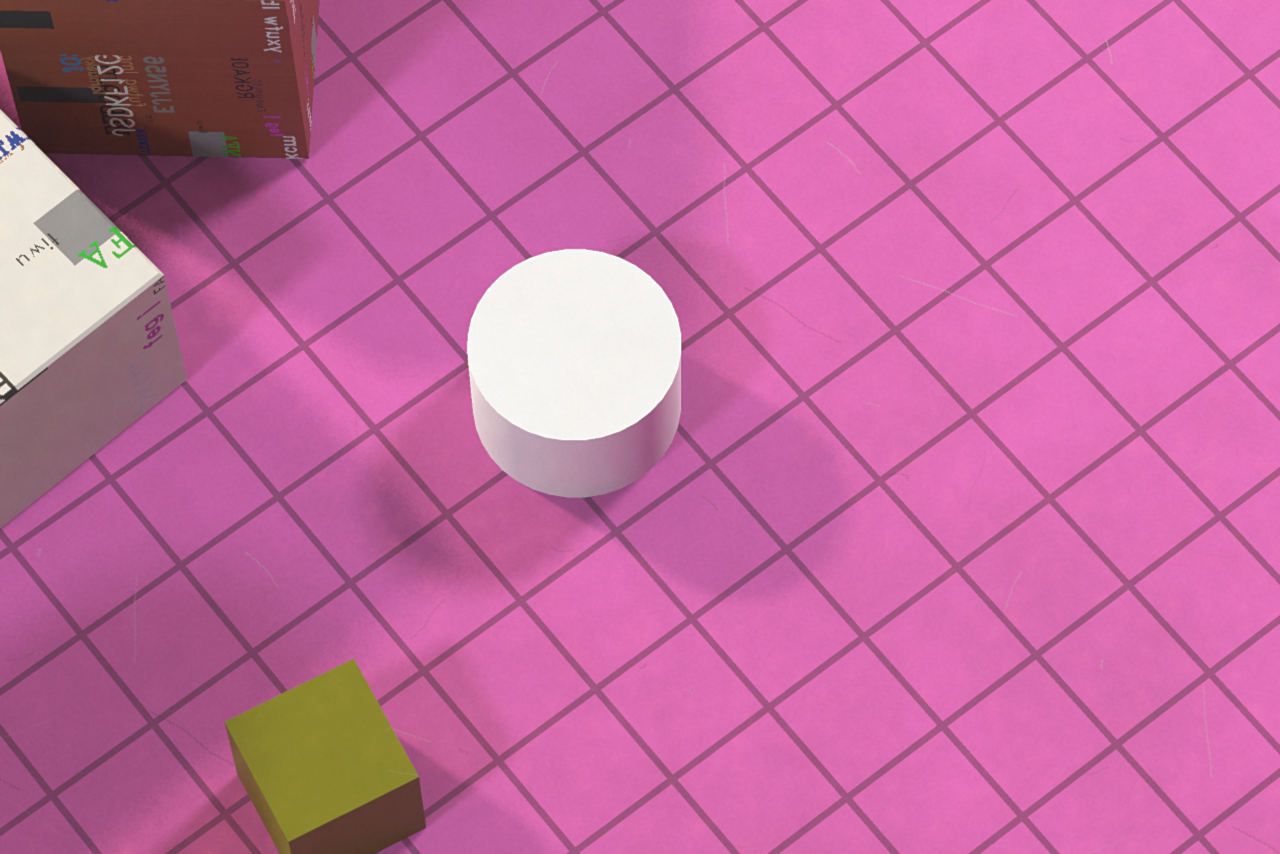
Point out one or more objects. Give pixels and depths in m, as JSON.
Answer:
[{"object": "cube", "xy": [327, 768], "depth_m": 0.926}]

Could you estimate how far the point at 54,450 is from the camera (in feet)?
3.196

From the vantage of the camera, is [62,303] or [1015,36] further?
[1015,36]

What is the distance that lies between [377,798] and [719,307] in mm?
150

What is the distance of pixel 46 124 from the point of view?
1011 millimetres

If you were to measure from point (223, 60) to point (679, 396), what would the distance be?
0.408 ft

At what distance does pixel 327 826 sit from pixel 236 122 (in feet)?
0.575

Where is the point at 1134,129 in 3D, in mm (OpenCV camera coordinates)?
(113, -68, 1025)

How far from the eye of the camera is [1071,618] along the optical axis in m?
0.972

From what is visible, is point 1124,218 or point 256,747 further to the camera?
point 1124,218

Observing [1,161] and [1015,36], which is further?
[1015,36]

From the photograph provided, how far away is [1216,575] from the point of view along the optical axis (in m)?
0.976

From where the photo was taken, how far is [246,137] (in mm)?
1014

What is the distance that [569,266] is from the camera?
97.7cm

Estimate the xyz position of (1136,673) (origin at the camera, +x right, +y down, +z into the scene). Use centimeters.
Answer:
(10.7, 5.3, 96.6)

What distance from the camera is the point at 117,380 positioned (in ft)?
3.190

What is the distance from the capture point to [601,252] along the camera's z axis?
3.211 ft

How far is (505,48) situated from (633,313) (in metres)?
0.094
